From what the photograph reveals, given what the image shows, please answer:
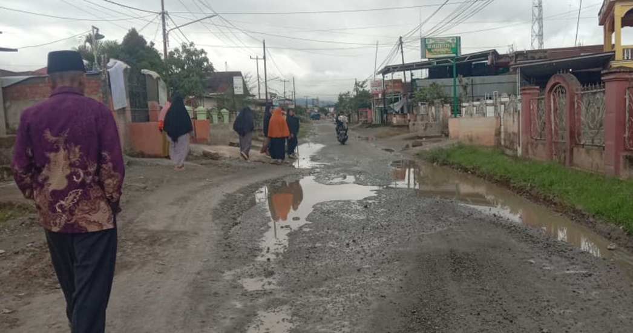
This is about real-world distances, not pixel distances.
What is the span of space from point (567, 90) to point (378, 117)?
1895 inches

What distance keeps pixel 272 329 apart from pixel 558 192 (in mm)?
6911

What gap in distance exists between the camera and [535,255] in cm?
560

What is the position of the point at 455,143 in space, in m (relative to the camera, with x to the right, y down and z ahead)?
(5.49, -0.92, 20.86)

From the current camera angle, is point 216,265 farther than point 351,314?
Yes

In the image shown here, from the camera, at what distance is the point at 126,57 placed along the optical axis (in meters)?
27.7

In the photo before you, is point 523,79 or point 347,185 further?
point 523,79

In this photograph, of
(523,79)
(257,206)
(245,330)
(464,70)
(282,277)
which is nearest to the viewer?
(245,330)

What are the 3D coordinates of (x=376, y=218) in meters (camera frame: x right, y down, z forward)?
(0.86, 0.76, 7.67)

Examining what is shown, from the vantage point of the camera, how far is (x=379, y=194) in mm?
10086

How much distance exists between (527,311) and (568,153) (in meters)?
9.00

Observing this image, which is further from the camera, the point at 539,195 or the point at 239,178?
the point at 239,178

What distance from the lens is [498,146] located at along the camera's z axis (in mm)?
19750

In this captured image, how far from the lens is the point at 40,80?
1268 cm

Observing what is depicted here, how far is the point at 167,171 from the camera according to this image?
12164 millimetres

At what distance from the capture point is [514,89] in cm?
4047

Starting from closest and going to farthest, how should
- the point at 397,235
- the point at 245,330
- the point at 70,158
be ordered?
the point at 70,158 → the point at 245,330 → the point at 397,235

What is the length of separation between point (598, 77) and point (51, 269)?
32.2 m

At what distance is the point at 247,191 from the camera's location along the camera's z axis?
34.7ft

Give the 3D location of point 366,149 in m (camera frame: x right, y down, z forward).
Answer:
(2.20, -0.76, 23.36)

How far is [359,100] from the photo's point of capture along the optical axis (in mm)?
68938

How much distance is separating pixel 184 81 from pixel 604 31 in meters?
22.4

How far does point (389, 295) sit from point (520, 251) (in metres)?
2.11
